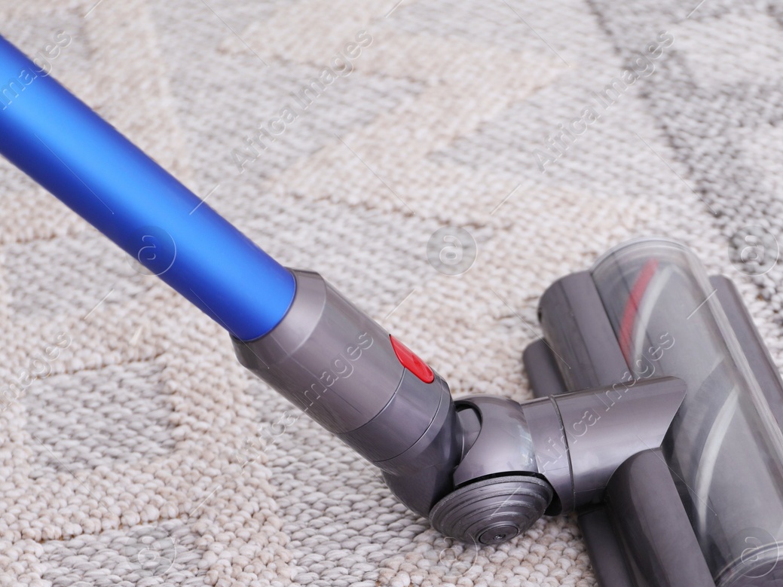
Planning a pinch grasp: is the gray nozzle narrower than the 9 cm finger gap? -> yep
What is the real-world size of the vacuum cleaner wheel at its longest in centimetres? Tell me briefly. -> Approximately 6.1 cm.
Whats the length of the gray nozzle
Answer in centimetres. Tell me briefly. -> Maybe 10.6 cm.
